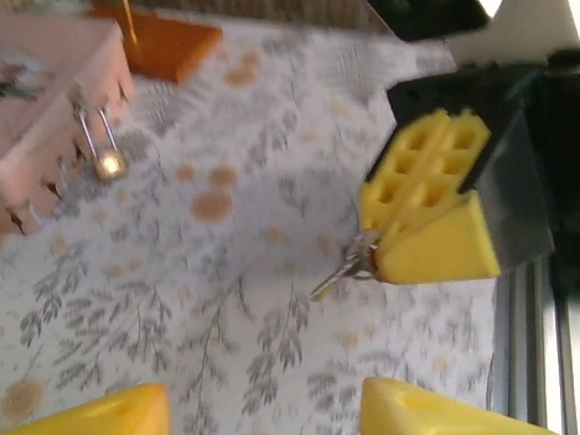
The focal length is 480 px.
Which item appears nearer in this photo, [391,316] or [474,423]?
[474,423]

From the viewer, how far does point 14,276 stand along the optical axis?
39.6 cm

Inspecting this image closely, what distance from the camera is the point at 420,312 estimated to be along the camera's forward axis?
379 millimetres

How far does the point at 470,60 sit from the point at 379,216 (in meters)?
0.09

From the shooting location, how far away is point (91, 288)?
39.0 centimetres

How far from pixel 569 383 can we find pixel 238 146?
353 mm

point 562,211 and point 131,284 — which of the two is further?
point 131,284

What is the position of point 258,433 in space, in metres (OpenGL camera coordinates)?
(-0.021, -0.144, -0.317)

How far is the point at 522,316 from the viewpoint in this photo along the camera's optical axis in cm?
37.9

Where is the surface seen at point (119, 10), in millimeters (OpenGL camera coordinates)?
(-245, 297, -681)

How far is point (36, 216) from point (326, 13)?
49.6 cm

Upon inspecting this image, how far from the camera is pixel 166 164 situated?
0.49m

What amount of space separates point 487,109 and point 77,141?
41.0 cm

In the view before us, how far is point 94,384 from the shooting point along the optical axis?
0.34 m

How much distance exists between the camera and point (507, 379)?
1.132 feet

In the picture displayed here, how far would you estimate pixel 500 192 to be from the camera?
0.16m

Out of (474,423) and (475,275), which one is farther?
(475,275)
